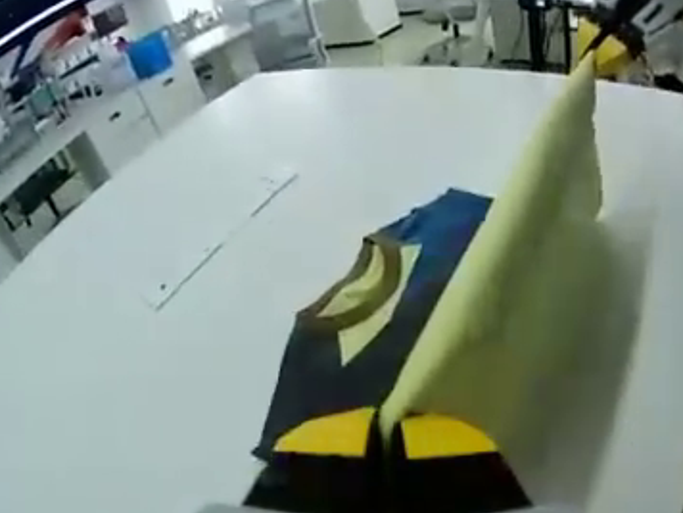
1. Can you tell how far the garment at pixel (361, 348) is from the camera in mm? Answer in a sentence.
The garment at pixel (361, 348) appears at a camera distance of 355 millimeters.
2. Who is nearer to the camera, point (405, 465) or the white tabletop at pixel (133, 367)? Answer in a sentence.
Of point (405, 465) and the white tabletop at pixel (133, 367), the one in front from the camera's view is point (405, 465).
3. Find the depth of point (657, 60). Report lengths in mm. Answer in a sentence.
From where the picture was taken, point (657, 60) is about 230 millimeters away.
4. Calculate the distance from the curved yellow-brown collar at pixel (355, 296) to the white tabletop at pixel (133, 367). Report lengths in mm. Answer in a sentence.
The real-world distance between the curved yellow-brown collar at pixel (355, 296) and the white tabletop at pixel (133, 367) is approximately 280 millimeters.
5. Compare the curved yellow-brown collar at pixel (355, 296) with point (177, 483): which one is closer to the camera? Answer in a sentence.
Measured from the camera, the closer of the curved yellow-brown collar at pixel (355, 296) and point (177, 483) is point (177, 483).
